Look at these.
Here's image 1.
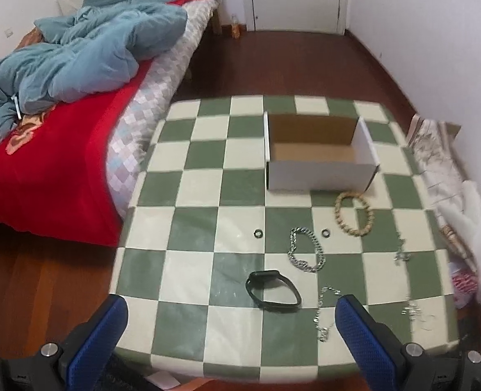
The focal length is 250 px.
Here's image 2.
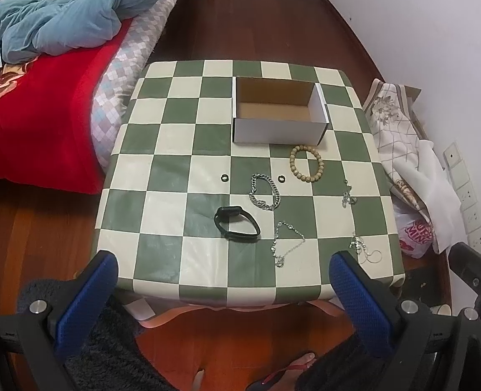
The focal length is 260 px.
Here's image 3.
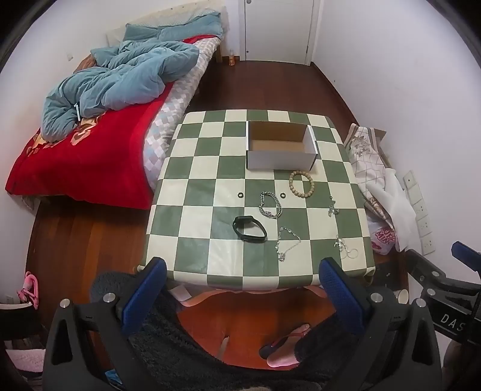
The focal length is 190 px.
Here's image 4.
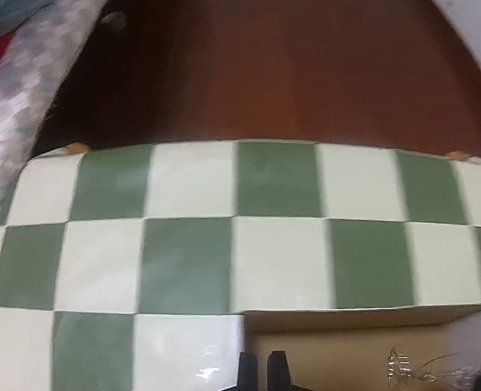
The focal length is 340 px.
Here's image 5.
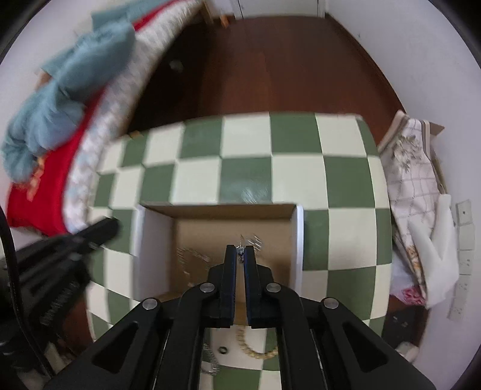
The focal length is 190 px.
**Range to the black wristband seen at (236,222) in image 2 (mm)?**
432 mm

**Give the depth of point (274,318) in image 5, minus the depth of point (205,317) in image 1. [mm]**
-251 mm

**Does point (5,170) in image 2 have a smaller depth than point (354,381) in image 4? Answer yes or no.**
no

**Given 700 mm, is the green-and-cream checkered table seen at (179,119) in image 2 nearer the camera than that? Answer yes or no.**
yes

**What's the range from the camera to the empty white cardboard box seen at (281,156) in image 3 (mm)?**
444 mm

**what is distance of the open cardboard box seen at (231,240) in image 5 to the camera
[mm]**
243 mm

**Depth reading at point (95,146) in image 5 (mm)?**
371 mm

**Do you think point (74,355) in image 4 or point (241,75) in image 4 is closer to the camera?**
point (74,355) in image 4

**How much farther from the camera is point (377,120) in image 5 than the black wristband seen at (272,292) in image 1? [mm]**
359 mm

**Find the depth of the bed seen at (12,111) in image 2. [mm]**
465 mm

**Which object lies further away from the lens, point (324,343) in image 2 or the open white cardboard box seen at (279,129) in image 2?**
point (324,343) in image 2

